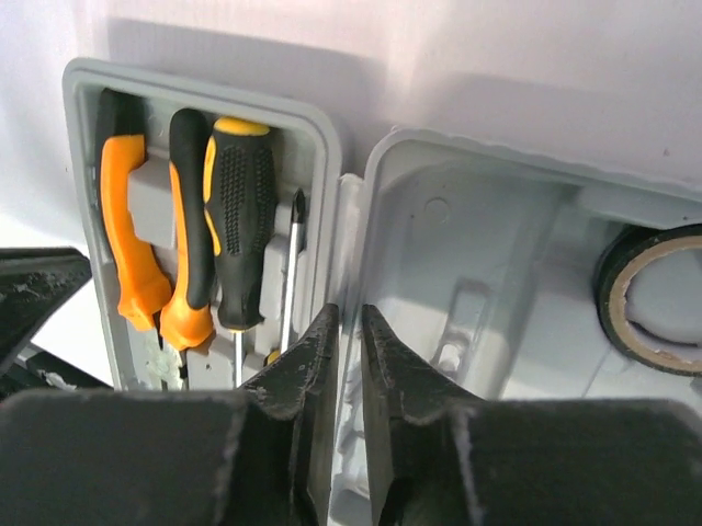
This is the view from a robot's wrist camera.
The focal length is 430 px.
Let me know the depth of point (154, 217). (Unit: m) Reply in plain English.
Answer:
Relative to the camera, point (154, 217) sits at a depth of 0.178 m.
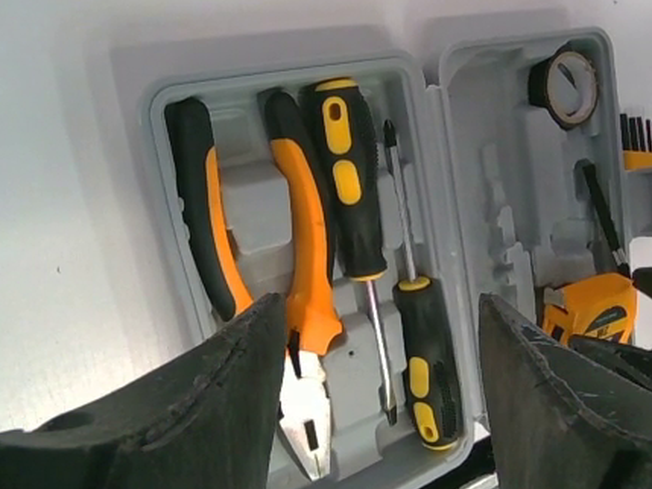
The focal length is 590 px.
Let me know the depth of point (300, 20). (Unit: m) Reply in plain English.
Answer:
Relative to the camera, point (300, 20) sits at a depth of 0.249 m.
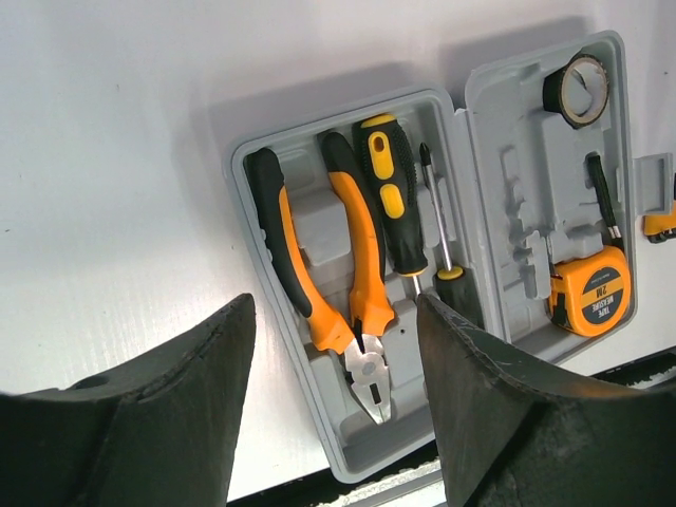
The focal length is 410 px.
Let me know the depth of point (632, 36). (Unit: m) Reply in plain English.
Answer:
Relative to the camera, point (632, 36) sits at a depth of 0.277 m.
